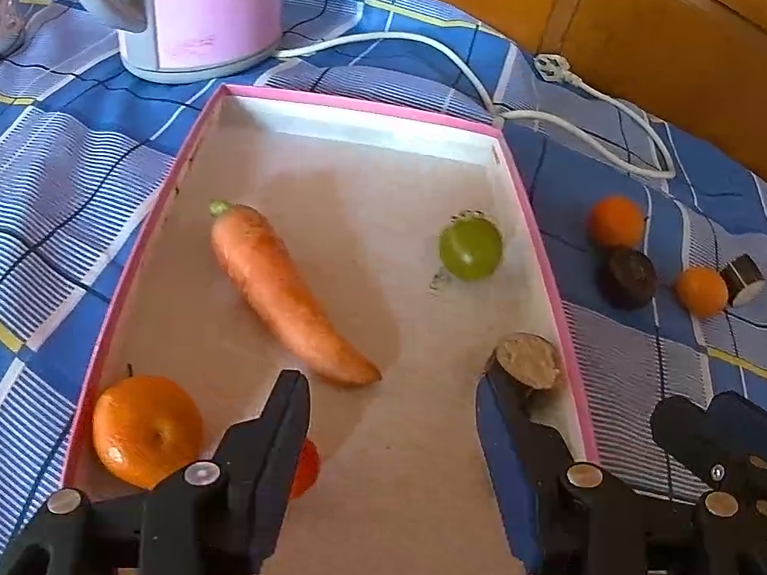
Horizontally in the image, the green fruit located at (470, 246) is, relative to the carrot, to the right.
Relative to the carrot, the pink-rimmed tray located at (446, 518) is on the right in the image.
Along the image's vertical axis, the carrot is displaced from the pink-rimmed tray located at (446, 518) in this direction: up.
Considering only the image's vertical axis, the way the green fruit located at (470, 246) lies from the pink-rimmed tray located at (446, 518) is up.
